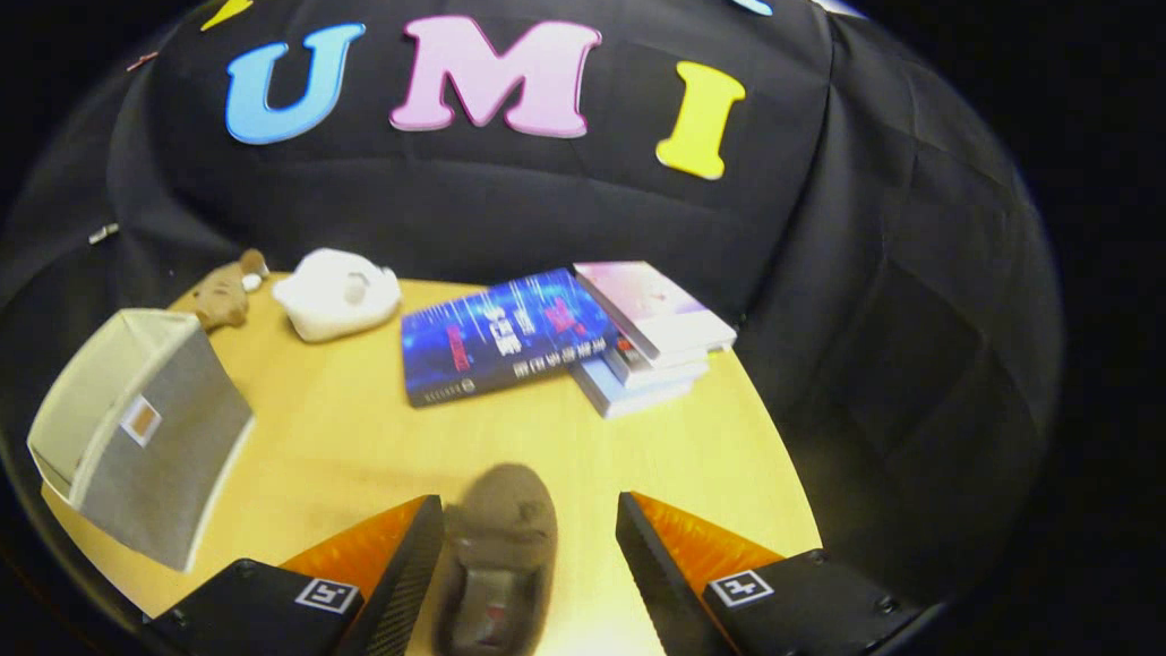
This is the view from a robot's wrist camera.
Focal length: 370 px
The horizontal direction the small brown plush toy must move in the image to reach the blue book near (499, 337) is right.
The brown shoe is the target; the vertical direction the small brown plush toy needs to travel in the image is down.
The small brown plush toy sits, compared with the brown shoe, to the left in the photo.
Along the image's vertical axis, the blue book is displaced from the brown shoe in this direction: up.
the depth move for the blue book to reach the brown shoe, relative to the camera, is closer
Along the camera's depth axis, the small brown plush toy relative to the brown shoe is farther.
